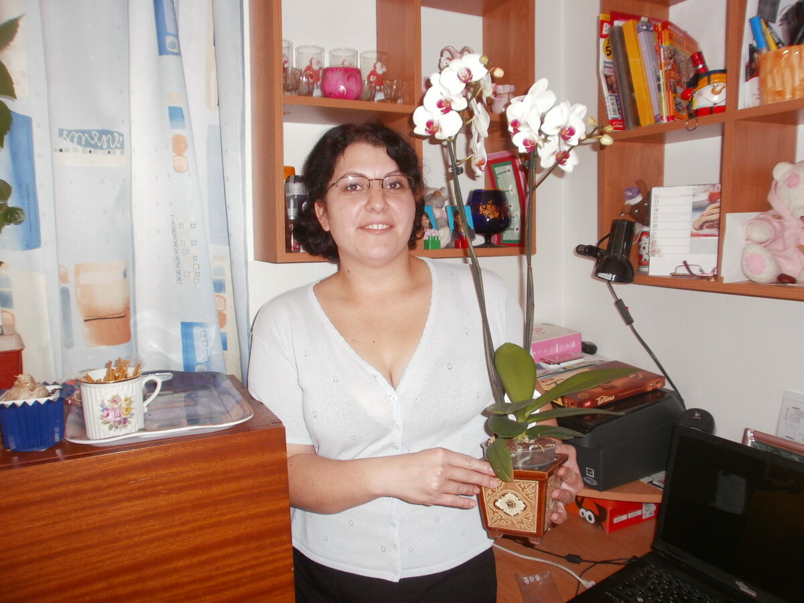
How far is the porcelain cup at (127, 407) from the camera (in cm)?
83.5
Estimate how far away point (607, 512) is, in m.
1.312
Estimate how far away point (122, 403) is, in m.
0.795
